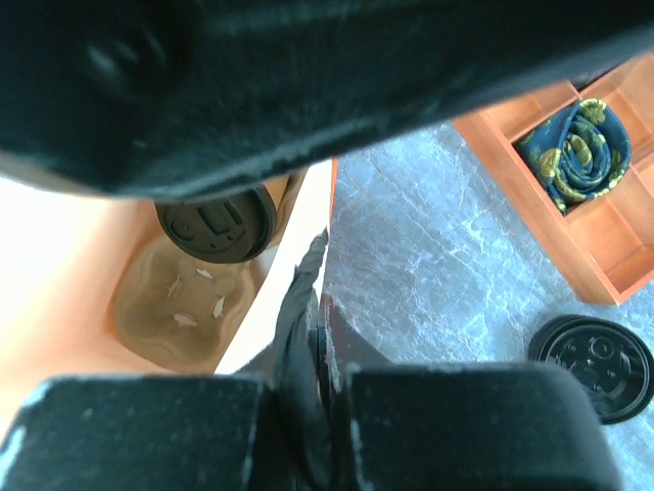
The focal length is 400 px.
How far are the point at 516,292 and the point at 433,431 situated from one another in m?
0.406

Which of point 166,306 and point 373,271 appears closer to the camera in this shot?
point 166,306

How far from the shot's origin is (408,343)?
1.259ft

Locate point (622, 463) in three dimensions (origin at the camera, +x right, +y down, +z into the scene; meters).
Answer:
(0.288, 0.210, 0.384)

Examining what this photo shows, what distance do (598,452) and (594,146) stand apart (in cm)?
40.8

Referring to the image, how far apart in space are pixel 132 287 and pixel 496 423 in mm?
349

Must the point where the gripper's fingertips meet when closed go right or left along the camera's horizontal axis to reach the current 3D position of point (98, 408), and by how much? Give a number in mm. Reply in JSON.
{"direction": "left", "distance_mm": 17}

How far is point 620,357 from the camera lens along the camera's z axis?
1.128 ft

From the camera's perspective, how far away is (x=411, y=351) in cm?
38.3

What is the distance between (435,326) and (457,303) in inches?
1.24

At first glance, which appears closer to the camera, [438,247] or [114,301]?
[114,301]

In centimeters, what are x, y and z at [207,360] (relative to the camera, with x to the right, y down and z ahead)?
(-9.6, 9.3, 32.6)

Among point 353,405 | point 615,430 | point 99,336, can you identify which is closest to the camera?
point 353,405

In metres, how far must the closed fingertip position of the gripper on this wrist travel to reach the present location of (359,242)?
0.245

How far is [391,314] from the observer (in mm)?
386

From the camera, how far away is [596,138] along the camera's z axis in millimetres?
354

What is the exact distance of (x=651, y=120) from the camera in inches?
15.92

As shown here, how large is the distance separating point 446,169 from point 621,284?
0.194m

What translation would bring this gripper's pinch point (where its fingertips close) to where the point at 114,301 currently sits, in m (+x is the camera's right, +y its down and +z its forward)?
(-0.173, 0.025, 0.181)

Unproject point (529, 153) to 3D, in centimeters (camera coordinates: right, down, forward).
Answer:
(18.8, -8.5, 36.4)

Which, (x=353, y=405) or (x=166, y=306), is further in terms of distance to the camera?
(x=166, y=306)

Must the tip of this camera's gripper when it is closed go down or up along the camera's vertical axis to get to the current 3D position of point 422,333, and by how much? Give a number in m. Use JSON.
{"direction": "down", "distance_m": 0.064}

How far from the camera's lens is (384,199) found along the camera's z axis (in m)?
0.396

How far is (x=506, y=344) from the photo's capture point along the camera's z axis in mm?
388

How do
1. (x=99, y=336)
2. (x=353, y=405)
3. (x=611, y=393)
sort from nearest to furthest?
(x=353, y=405) < (x=99, y=336) < (x=611, y=393)

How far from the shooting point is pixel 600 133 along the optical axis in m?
0.355

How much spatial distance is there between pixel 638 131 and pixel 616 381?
25.6 centimetres
